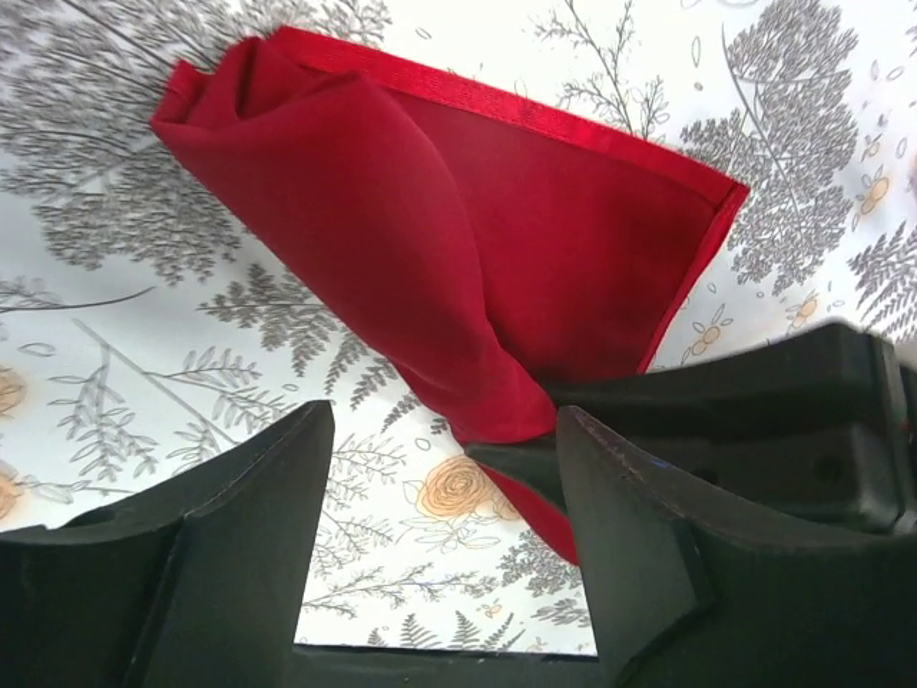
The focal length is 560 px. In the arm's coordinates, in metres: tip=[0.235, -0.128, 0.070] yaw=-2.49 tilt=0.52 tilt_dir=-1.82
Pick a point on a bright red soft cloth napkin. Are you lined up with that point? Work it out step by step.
Bright red soft cloth napkin: at (505, 242)
Where the gripper would land: (403, 359)
Error right in the picture ~ 0.044 m
Error up in the picture ~ 0.024 m
Picture right, in the arm's axes = (cos(yaw), sin(yaw)) = (cos(-2.49), sin(-2.49)) = (-0.795, -0.606)
Picture up, in the arm's axes = (-sin(yaw), cos(yaw)) = (0.606, -0.795)
Move = error right * picture right + error up * picture up = 0.044 * (-0.795, -0.606) + 0.024 * (0.606, -0.795) = (-0.020, -0.046) m
New position = tip + move = (0.235, -0.128) + (-0.020, -0.046) = (0.215, -0.174) m
Distance to move = sqrt((-0.020)**2 + (-0.046)**2) = 0.050 m
Lined up (within 0.02 m)? 0.050 >= 0.02, so no
